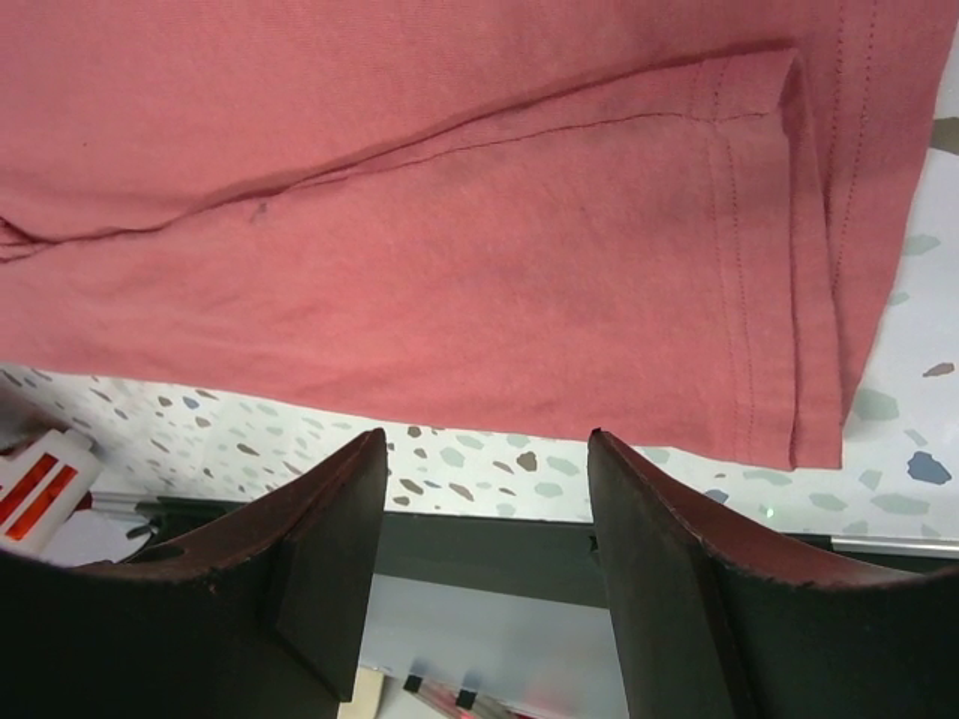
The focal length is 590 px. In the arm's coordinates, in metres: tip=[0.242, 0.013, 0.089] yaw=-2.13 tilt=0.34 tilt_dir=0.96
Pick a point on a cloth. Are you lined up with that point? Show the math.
Cloth: at (558, 217)
Going straight down, the gripper lands at: (568, 250)
Gap right in the image ≈ -0.004 m
Gap up in the image ≈ 0.013 m
Image right, in the arm's axes = (cos(yaw), sin(yaw)) = (cos(-2.13), sin(-2.13)) = (-0.531, -0.848)
Image up, in the arm's axes = (-sin(yaw), cos(yaw)) = (0.848, -0.531)
Move = gap right × image right + gap up × image up = -0.004 × (-0.531, -0.848) + 0.013 × (0.848, -0.531) = (0.013, -0.004) m
Target = tip + move = (0.242, 0.013) + (0.013, -0.004) = (0.255, 0.009) m
Distance to move = √(0.013² + (-0.004)²) = 0.014 m
Lined up (within 0.02 m)? 0.014 < 0.02, so yes
